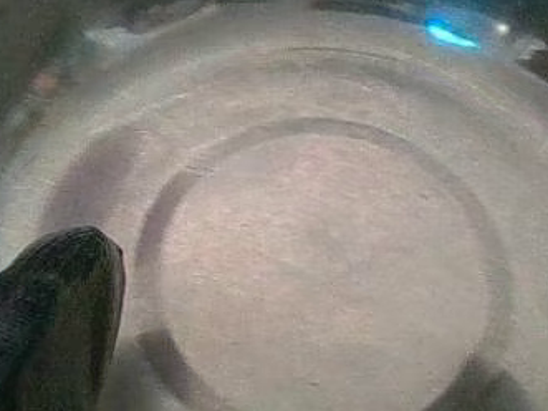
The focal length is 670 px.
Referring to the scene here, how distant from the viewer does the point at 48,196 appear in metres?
0.134

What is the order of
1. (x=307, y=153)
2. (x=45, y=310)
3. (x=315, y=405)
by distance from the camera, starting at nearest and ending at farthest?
(x=45, y=310) < (x=315, y=405) < (x=307, y=153)

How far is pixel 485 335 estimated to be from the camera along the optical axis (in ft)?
0.409

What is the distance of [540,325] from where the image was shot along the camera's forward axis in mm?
126

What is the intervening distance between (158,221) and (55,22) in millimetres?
44

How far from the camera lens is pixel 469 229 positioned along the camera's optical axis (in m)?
0.135

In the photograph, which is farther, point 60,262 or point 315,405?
point 315,405

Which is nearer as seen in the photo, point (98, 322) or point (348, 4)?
point (98, 322)

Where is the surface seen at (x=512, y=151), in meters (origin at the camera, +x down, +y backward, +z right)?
(-0.011, -0.144, 0.051)

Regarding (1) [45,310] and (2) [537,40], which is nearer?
(1) [45,310]

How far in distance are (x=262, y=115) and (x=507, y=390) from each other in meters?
0.074

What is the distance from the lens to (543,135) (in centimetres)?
14.5

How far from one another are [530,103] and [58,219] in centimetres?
10.3

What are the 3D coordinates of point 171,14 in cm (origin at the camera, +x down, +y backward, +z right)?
(-4.1, -14.5, -2.2)

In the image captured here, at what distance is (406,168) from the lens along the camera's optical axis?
0.142 m

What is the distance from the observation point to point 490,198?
0.455ft

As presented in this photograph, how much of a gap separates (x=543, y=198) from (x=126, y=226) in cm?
8.5

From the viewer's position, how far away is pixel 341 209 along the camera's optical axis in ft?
0.449

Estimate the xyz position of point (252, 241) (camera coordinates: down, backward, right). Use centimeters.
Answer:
(0.7, -13.3, -0.4)

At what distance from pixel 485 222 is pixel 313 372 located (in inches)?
1.84

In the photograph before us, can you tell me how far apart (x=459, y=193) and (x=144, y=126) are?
0.221 ft

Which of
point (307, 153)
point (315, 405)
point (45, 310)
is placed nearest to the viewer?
point (45, 310)

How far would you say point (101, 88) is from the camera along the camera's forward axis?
142mm
